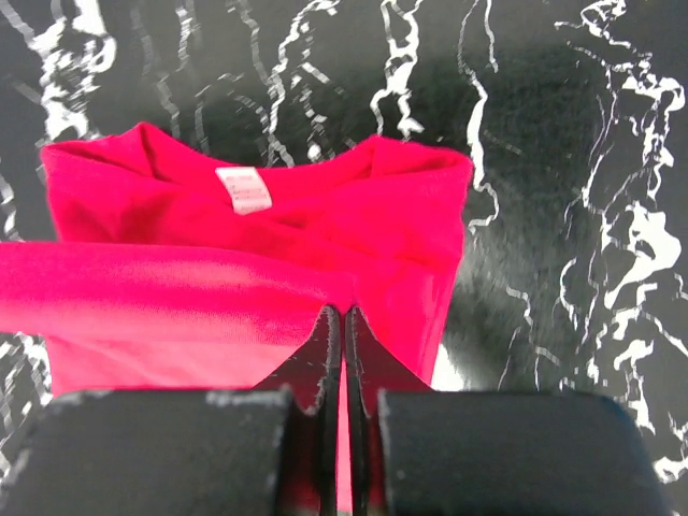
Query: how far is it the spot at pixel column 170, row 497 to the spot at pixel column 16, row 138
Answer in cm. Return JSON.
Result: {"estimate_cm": 34.3}
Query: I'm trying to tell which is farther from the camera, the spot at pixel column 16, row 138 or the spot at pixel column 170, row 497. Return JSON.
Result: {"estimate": "spot at pixel column 16, row 138"}
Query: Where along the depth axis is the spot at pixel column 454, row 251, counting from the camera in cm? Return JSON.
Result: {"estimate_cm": 23.0}
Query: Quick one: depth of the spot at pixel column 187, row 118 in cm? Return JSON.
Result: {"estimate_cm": 25.8}
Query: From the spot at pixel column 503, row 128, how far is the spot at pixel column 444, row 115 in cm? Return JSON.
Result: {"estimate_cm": 3.3}
